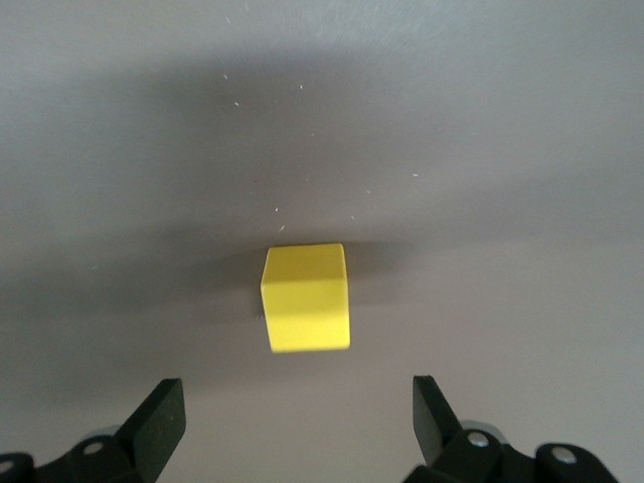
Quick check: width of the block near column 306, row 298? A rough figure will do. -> I'd say 5 centimeters.
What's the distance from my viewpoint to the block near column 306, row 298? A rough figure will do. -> About 24 centimeters.
